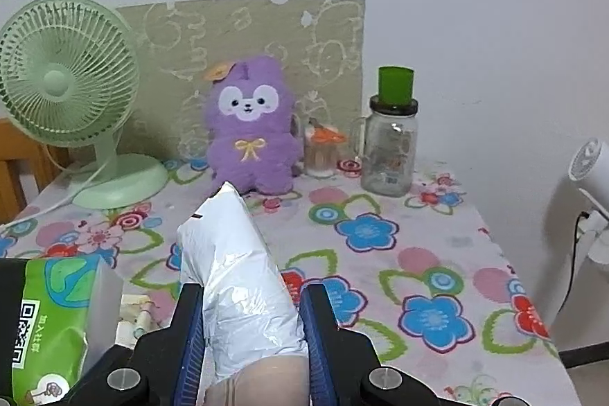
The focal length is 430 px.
Which horizontal direction does the purple plush toy at x=253, y=148 take toward the green lid at x=395, y=79 in this image, right or left? Return JSON.
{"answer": "right"}
Given a 9 cm finger opening, is the purple plush toy at x=253, y=148 too wide? Return JSON.
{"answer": true}
Picture-wise, is the green lid at x=395, y=79 up or down from the purple plush toy at x=253, y=148? Return JSON.
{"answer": "up"}
